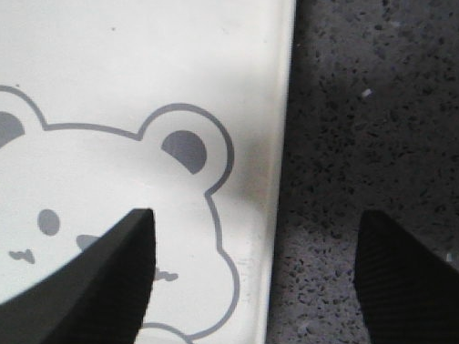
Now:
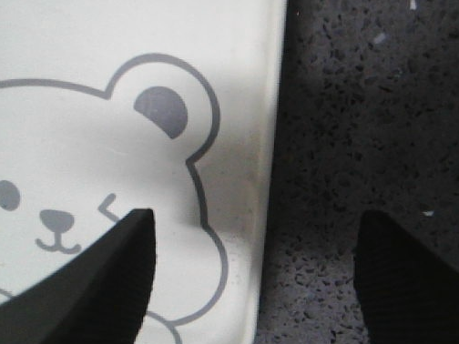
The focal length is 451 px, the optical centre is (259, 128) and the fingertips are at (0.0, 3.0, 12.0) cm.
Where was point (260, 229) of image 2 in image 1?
[268, 253]
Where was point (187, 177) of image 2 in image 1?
[205, 207]
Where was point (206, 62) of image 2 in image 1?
[222, 110]
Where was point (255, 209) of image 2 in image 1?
[263, 235]
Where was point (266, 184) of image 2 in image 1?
[274, 210]
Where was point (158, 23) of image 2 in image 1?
[183, 78]
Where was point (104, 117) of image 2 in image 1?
[135, 156]
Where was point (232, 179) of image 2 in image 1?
[244, 209]
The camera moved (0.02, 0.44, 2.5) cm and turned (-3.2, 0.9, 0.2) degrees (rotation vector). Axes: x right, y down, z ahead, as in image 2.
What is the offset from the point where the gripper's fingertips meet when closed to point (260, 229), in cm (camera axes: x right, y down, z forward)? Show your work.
In image 1: (268, 253)
Lens distortion: small
Corrected for the turn = (268, 253) rotated by (3.2, -0.9, -0.2) degrees = (261, 226)
Disparity in y = 226 − 229 = -3 px, too small to triangulate
Depth ≈ 14.4 cm
Right of the camera = (x − centre x) × depth ÷ focal length = (260 − 259) × 14.4 ÷ 451 = 0.0 cm
Down from the camera = (y − centre y) × depth ÷ focal length = (229 − 128) × 14.4 ÷ 451 = 3.2 cm
From the fingertips = (right, down, depth) − fingertips = (0.0, 3.2, 14.4) − (0.0, 3.0, 12.0) = (0.0, 0.2, 2.4) cm
Is that point where the fingertips would close? no
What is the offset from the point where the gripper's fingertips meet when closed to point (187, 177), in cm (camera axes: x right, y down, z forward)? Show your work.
In image 1: (205, 207)
Lens distortion: small, but there's too little parallax to triangulate reliably
Depth ≈ 14.4 cm
Right of the camera = (x − centre x) × depth ÷ focal length = (187 − 259) × 14.4 ÷ 451 = -2.3 cm
Down from the camera = (y − centre y) × depth ÷ focal length = (177 − 128) × 14.4 ÷ 451 = 1.6 cm
From the fingertips = (right, down, depth) − fingertips = (-2.3, 1.6, 14.4) − (0.0, 3.0, 12.0) = (-2.3, -1.4, 2.4) cm
Is that point where the fingertips would close? no
